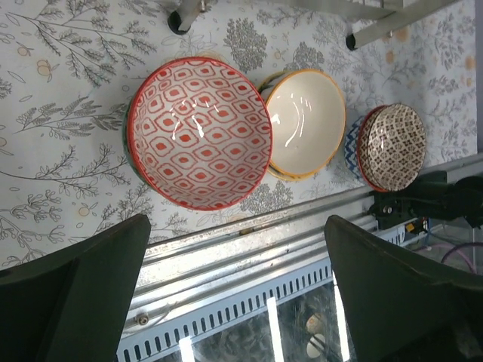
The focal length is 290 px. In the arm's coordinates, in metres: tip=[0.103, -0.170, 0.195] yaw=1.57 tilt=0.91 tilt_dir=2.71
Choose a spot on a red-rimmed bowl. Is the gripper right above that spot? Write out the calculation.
Red-rimmed bowl: pixel (200, 126)
Where the gripper would land: (184, 202)
Gap right in the picture ~ 0.031 m
Gap up in the picture ~ 0.065 m
Picture right, in the arm's axes = (cos(yaw), sin(yaw)) = (cos(1.57), sin(1.57)) = (0.001, 1.000)
Picture up, in the arm's axes = (-sin(yaw), cos(yaw)) = (-1.000, 0.001)
Move = gap right * picture right + gap up * picture up = 0.031 * (0.001, 1.000) + 0.065 * (-1.000, 0.001) = (-0.065, 0.031) m
Target = tip + move = (0.103, -0.170) + (-0.065, 0.031) = (0.038, -0.139) m
Distance to move = sqrt((-0.065)**2 + 0.031**2) = 0.072 m
Lined up (within 0.02 m)? 0.072 >= 0.02, so no
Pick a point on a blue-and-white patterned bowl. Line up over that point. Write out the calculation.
Blue-and-white patterned bowl: pixel (351, 137)
Where the gripper would land: (184, 202)
Gap right in the picture ~ 0.248 m
Gap up in the picture ~ 0.066 m
Picture right, in the arm's axes = (cos(yaw), sin(yaw)) = (cos(1.57), sin(1.57)) = (0.001, 1.000)
Picture up, in the arm's axes = (-sin(yaw), cos(yaw)) = (-1.000, 0.001)
Move = gap right * picture right + gap up * picture up = 0.248 * (0.001, 1.000) + 0.066 * (-1.000, 0.001) = (-0.066, 0.248) m
Target = tip + move = (0.103, -0.170) + (-0.066, 0.248) = (0.037, 0.078) m
Distance to move = sqrt((-0.066)**2 + 0.248**2) = 0.257 m
Lined up already (within 0.02 m)? 0.257 >= 0.02, so no
